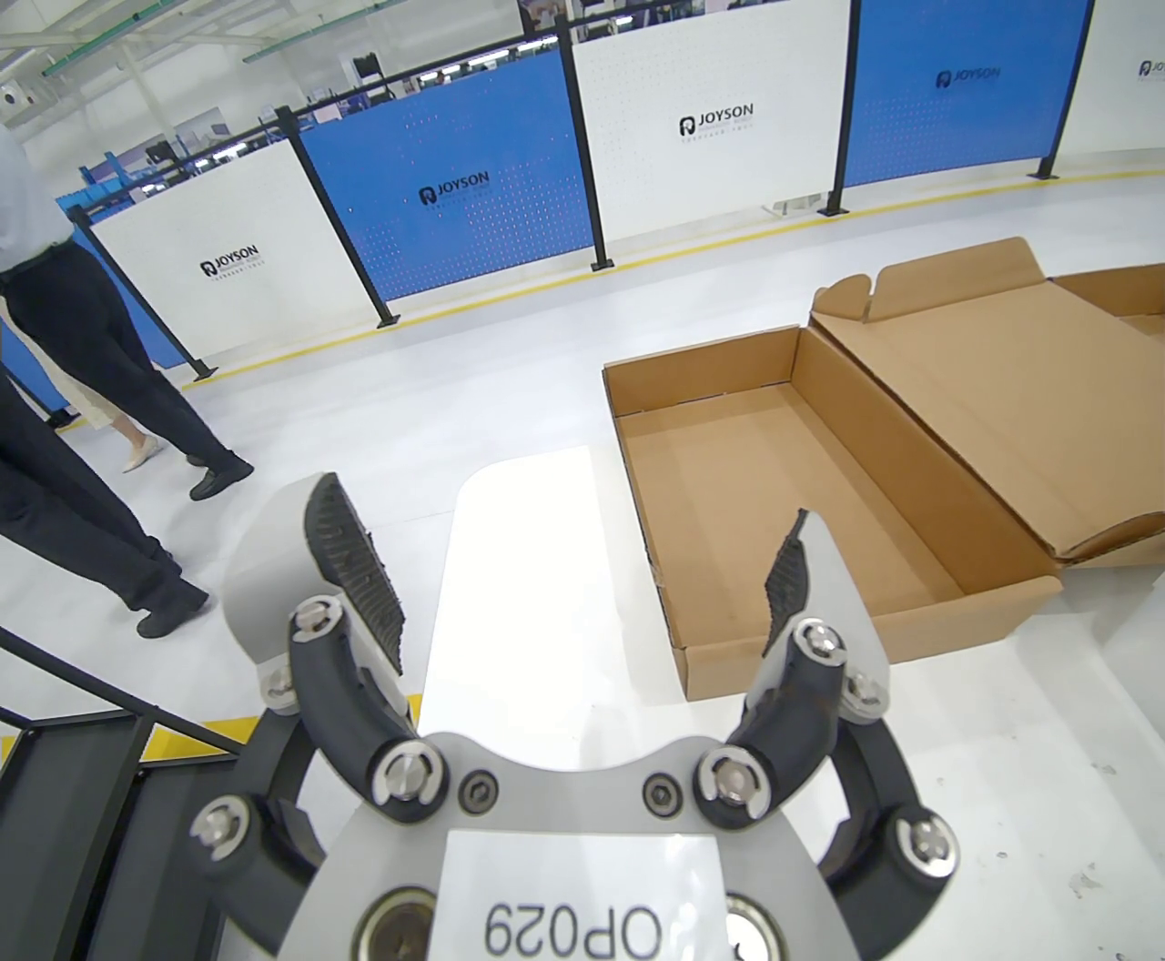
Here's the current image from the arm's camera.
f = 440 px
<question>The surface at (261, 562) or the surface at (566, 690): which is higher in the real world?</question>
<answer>surface at (261, 562)</answer>
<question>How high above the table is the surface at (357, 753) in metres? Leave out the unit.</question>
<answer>0.239</answer>
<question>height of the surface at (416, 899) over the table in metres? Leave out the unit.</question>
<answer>0.244</answer>
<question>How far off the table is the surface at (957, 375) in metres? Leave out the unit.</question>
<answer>0.052</answer>
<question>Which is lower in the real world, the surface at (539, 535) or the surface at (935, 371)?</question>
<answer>surface at (539, 535)</answer>
